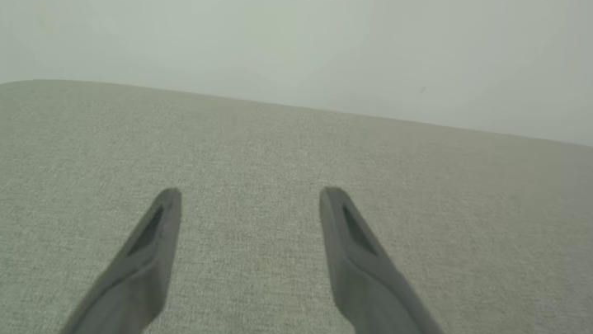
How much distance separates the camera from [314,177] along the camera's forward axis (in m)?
0.319

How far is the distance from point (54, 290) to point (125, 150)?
144 millimetres

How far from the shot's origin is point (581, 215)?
34.3cm

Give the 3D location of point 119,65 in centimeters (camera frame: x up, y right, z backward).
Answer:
(15.8, -27.4, -59.6)

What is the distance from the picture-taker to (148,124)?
36.4 cm

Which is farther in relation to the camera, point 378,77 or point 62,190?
point 378,77

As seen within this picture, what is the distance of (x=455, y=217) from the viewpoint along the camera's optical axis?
0.307m

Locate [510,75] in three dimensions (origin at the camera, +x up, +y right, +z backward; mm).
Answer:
(138, 323, -653)

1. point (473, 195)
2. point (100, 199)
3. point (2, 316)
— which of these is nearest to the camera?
point (2, 316)

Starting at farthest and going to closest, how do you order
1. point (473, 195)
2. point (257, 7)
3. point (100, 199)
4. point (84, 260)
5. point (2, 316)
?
point (257, 7) > point (473, 195) > point (100, 199) > point (84, 260) > point (2, 316)

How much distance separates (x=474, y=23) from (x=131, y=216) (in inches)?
22.16

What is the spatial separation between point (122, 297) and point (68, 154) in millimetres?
272

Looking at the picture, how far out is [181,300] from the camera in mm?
204

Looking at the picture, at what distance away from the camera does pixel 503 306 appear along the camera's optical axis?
24.2 cm

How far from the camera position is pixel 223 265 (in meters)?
0.227

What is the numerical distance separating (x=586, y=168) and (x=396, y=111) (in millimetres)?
283

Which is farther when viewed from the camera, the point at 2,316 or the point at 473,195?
the point at 473,195

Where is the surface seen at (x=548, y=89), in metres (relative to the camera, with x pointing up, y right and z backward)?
(0.119, 0.387, -0.669)

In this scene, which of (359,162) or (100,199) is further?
(359,162)

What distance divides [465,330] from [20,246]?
257 millimetres

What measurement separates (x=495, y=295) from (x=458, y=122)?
0.483 meters

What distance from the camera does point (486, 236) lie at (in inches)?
11.52

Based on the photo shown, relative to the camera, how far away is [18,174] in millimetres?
268
